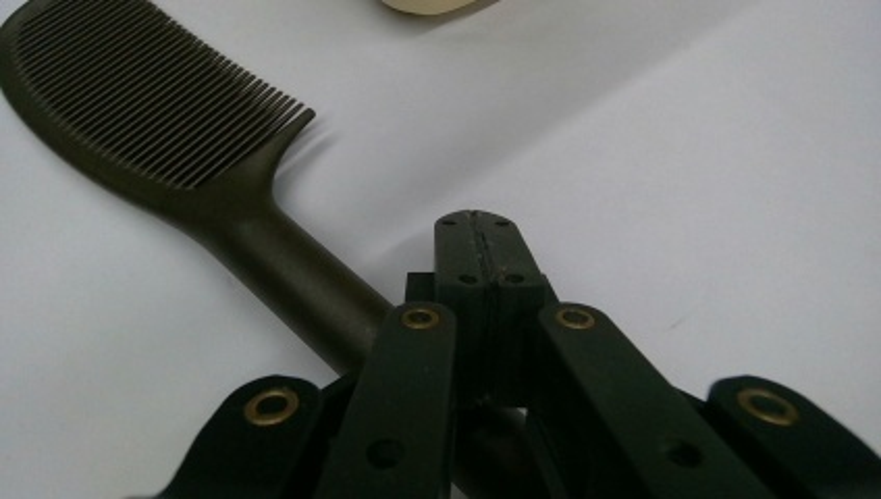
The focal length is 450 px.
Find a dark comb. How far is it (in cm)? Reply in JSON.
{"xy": [154, 115], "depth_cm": 12.8}
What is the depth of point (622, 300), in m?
0.111
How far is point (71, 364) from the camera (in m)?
0.106
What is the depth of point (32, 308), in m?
0.110
